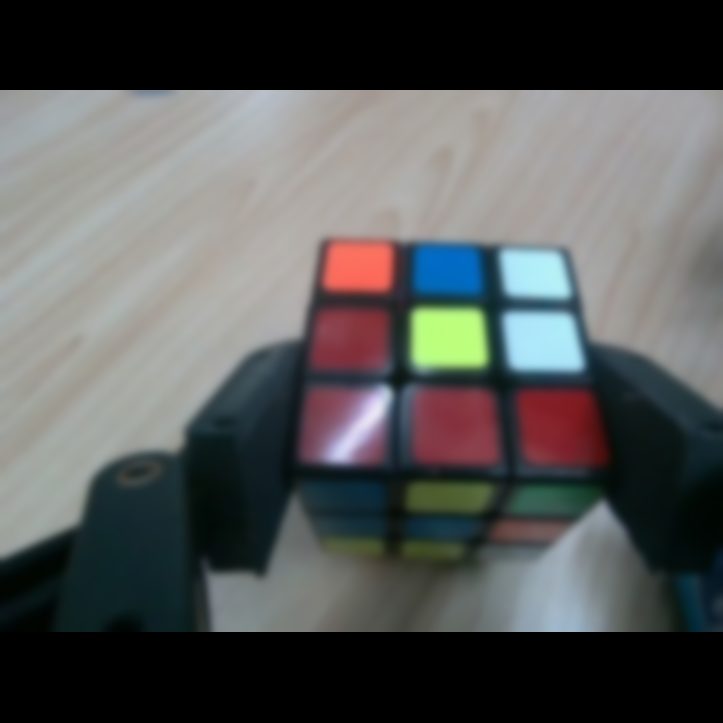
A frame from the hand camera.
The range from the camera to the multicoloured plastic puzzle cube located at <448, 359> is 92 millimetres.
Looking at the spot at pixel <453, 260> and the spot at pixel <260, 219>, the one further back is the spot at pixel <260, 219>.
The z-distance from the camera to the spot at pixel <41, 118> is 256 millimetres.
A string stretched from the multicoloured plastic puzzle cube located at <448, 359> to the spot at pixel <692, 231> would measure 172 millimetres.
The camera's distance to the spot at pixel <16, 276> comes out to 204 millimetres.
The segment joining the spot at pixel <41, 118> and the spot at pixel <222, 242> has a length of 134 millimetres.
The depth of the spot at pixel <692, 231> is 197 millimetres.
